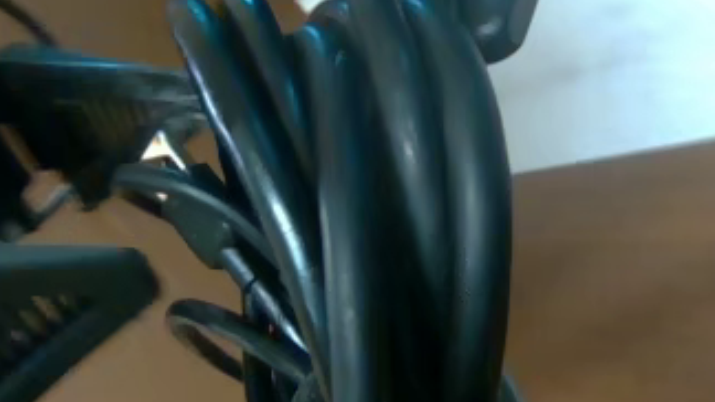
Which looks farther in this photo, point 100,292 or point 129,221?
point 129,221

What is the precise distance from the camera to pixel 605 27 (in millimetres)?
716

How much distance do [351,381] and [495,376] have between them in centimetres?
1.6

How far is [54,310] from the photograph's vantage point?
18.3 centimetres

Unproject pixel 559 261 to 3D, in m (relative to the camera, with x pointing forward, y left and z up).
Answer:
(0.748, -0.214, -0.064)

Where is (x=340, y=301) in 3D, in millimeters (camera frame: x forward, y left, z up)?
(74, 1, -10)

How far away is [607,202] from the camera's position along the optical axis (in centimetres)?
77.1

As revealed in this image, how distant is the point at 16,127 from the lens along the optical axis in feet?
0.895

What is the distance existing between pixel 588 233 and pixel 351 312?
72.2 centimetres

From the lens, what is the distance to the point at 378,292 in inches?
2.94

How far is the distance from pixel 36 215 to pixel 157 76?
77 mm

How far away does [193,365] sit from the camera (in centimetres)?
101.2

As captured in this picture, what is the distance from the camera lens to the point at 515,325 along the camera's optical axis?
0.713 meters

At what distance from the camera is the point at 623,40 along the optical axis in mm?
710

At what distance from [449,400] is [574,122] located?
82.7 centimetres

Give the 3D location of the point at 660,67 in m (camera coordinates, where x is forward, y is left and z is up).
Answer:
(0.699, -0.311, 0.136)

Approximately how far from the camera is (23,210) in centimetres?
27.6

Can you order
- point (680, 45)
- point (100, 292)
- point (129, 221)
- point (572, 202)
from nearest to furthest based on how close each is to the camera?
point (100, 292), point (680, 45), point (572, 202), point (129, 221)

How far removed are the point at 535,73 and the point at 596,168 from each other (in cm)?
13.8

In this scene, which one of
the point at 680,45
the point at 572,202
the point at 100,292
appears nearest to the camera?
the point at 100,292

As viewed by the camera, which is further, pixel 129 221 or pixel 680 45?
pixel 129 221
